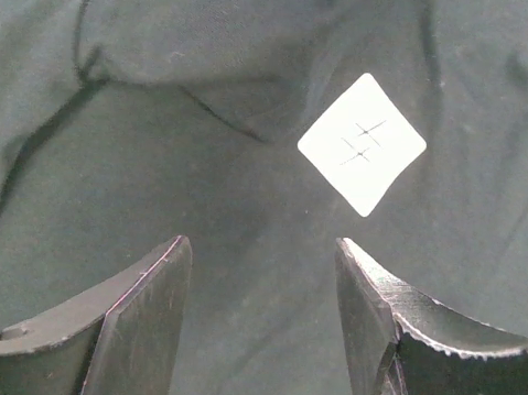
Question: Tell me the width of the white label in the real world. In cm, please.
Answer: Approximately 4.9 cm.

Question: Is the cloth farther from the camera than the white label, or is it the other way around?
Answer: The white label.

